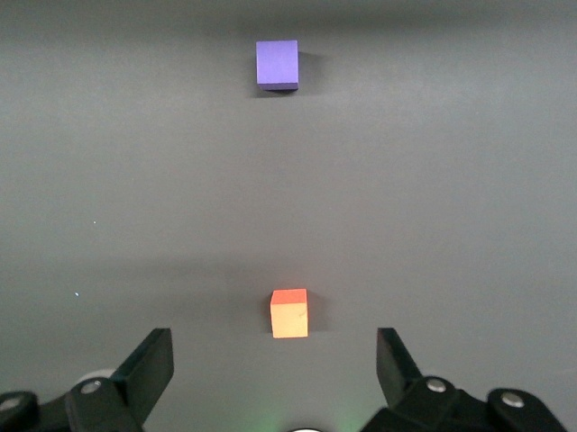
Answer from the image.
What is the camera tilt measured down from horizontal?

79 degrees

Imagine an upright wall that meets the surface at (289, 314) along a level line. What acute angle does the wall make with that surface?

88 degrees

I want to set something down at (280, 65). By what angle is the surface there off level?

0 degrees

